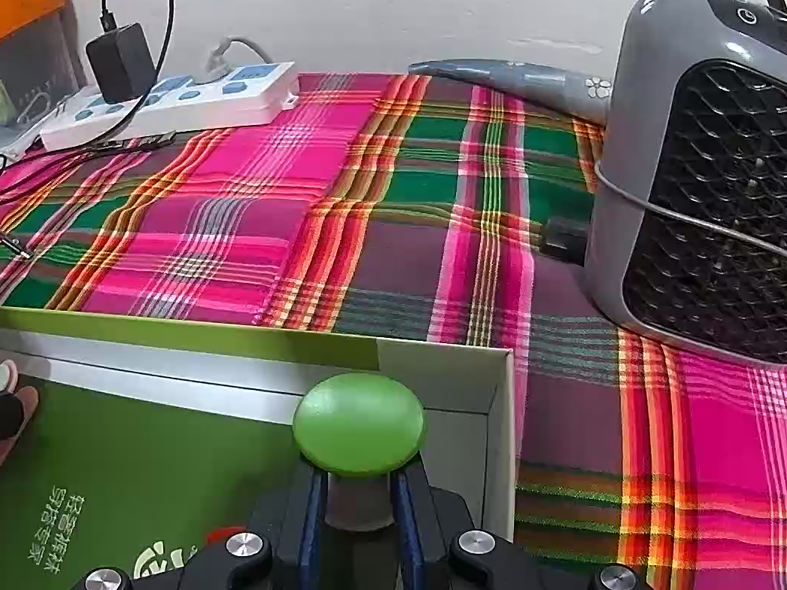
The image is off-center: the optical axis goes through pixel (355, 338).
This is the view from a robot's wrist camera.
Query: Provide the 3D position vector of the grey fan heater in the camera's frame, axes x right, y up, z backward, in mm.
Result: [108, 41, -101]
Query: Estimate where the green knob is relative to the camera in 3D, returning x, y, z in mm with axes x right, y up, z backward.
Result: [1, -20, -105]
